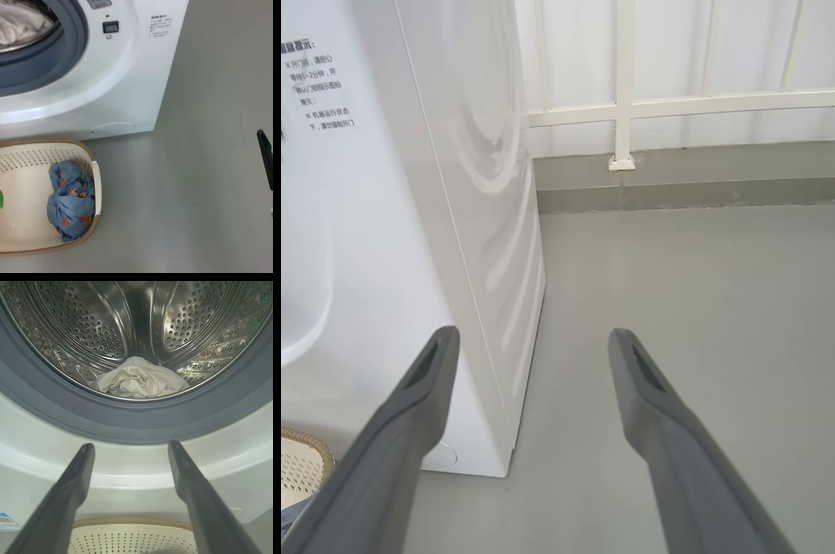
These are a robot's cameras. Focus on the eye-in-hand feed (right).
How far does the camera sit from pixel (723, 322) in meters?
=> 0.671 meters
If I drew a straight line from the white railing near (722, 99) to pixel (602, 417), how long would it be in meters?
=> 0.823 meters
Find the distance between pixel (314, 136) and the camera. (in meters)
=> 0.205 meters
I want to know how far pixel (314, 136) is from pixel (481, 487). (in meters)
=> 0.439 meters
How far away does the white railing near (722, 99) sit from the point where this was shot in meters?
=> 0.941 meters
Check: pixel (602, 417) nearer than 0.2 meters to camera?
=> no
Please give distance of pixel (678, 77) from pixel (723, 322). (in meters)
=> 0.642 meters
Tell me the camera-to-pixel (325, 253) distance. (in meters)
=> 0.266 meters
